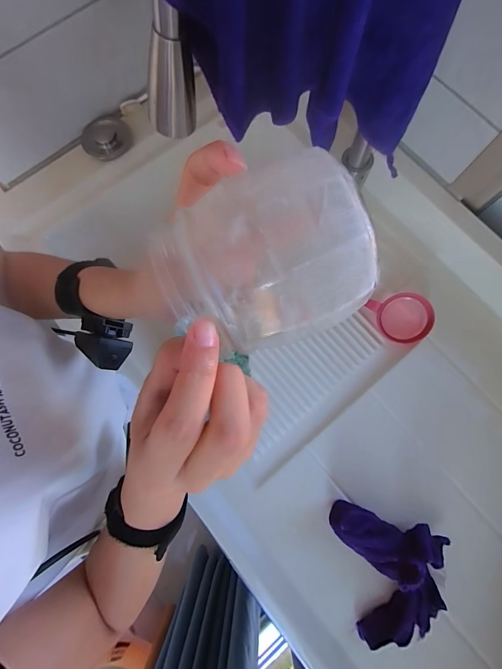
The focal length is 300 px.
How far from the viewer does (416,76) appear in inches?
11.32

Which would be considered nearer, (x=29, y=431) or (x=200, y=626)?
(x=29, y=431)

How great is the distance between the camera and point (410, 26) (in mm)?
257

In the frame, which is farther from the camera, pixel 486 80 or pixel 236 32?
pixel 486 80

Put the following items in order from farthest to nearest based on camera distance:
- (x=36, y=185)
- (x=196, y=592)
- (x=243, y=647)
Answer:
(x=196, y=592), (x=243, y=647), (x=36, y=185)

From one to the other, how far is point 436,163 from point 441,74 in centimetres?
11.2

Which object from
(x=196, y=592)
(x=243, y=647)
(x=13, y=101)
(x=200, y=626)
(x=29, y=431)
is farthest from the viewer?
(x=196, y=592)

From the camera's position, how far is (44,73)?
430 millimetres

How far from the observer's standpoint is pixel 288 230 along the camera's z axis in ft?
0.363

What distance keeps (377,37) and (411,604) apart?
62.6 centimetres

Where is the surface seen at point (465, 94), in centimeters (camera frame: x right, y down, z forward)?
(26.8, -30.1, 37.5)

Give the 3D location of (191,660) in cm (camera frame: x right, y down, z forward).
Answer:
(-15.7, 86.2, 79.4)

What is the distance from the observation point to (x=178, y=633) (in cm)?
90.3

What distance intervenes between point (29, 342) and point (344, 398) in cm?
40.6

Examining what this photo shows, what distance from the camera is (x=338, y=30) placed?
0.840 ft

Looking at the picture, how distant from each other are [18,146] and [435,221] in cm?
67.3

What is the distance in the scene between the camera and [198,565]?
111.2cm

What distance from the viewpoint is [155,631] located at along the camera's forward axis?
1013mm

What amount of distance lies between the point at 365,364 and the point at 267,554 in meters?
0.307

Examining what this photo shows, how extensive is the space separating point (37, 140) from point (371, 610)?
0.849 metres

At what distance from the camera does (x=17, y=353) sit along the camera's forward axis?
239mm

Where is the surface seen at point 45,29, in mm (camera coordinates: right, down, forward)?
(-273, -404, 398)

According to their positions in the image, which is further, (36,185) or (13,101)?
(36,185)
